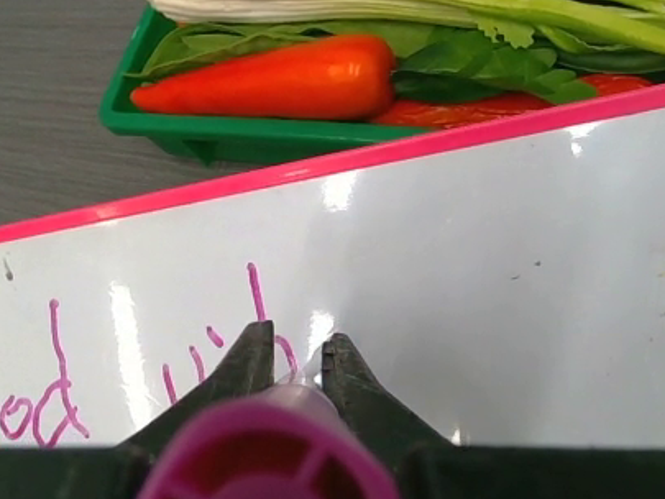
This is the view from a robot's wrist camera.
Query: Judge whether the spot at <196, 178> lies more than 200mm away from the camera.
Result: yes
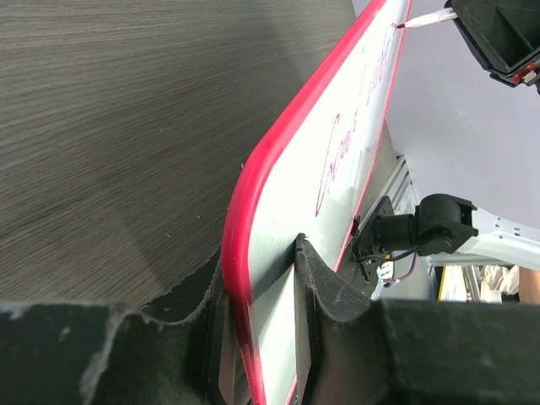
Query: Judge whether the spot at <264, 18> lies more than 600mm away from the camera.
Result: no
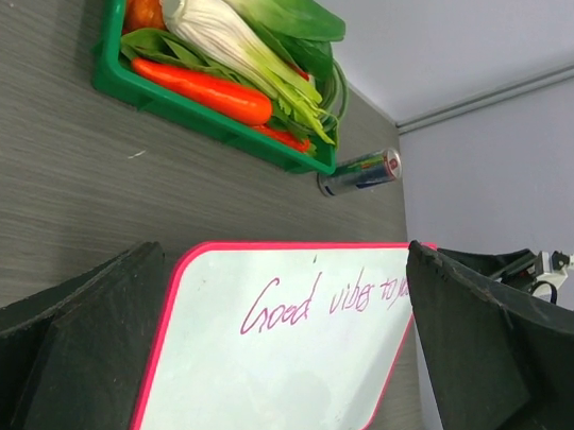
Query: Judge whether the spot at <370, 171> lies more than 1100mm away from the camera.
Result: no
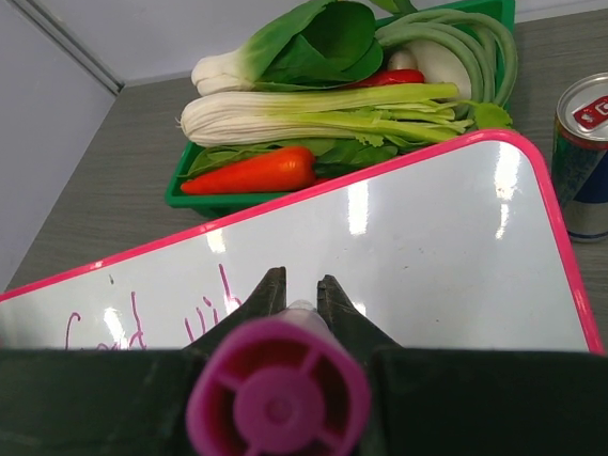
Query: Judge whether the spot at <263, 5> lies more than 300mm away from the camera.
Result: yes
